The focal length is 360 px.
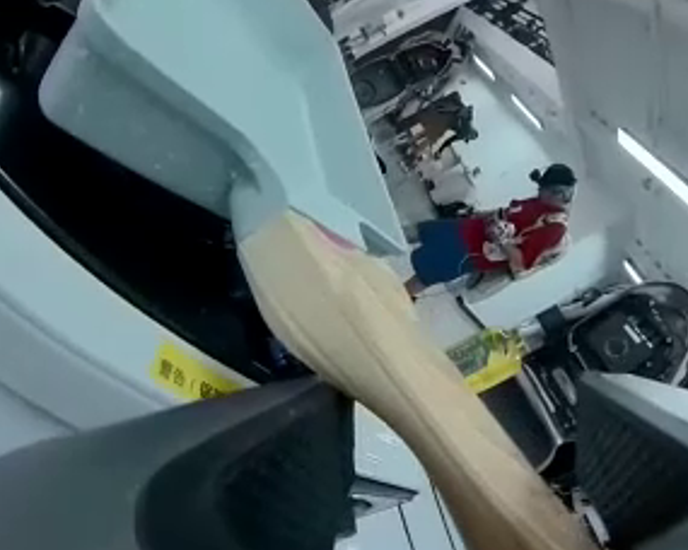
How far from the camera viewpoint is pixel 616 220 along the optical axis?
3608mm

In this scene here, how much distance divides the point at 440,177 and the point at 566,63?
248.5 cm

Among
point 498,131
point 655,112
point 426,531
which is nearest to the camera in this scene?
point 426,531

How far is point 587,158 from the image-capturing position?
389.4 centimetres

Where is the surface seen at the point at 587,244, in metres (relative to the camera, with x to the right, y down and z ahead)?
(3.038, -0.295, 3.912)

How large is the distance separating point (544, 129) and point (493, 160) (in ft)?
2.89

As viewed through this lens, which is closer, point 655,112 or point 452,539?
point 452,539

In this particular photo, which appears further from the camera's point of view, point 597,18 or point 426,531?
point 597,18

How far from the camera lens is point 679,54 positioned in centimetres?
158.5

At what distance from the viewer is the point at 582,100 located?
3.48 meters

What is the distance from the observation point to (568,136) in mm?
3927

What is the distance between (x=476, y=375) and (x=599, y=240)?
4.68m

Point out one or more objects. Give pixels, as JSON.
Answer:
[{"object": "handle", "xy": [414, 408]}, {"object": "pan", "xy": [213, 83]}]

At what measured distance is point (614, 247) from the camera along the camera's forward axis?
3.91 metres

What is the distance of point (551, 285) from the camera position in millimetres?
4391

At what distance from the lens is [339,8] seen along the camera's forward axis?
110.06 inches

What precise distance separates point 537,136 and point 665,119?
90.11 inches

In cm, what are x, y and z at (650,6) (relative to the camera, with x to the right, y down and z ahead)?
(195.7, -180.6, 142.9)
